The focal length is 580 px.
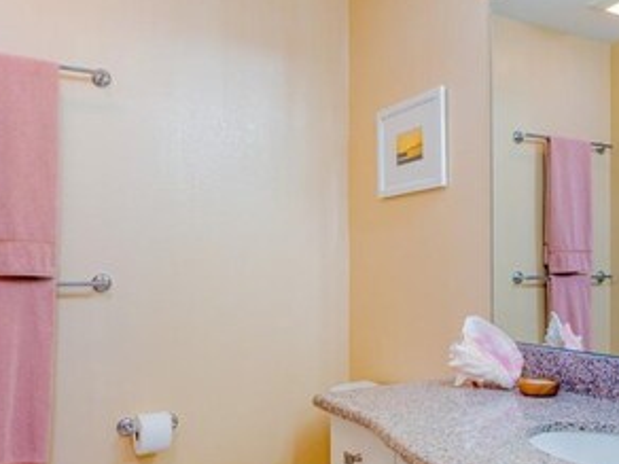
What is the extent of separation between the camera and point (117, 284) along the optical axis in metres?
2.13

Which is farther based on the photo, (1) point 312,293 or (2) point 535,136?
(1) point 312,293

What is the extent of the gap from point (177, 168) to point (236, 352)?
73cm

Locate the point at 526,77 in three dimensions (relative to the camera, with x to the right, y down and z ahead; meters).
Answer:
(0.64, -0.45, 1.68)

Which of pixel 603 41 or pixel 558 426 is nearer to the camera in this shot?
pixel 558 426

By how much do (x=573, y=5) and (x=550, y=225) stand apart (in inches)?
23.7

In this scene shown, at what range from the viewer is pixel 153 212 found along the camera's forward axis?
7.20 ft

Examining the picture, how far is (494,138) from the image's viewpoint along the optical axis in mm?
1752

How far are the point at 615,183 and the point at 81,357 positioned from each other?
1764mm

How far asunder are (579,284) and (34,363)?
167 centimetres

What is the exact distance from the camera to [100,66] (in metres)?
2.17

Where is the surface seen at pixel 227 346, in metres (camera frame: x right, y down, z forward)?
(-0.30, 0.44, 2.27)

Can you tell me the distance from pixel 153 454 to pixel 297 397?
583 millimetres

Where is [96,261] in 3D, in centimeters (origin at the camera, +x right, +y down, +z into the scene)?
(-72, 11, 211)

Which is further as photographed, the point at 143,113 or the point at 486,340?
the point at 143,113

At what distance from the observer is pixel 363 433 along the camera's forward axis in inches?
53.3

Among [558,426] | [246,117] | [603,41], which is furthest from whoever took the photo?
[246,117]

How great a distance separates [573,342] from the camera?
149cm

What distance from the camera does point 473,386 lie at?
1.55 metres

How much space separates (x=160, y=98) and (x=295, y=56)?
0.59 metres

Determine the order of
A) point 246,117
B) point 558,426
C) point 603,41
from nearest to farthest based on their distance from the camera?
point 558,426 < point 603,41 < point 246,117

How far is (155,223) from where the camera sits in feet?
7.21

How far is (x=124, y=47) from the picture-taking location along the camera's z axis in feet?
7.23
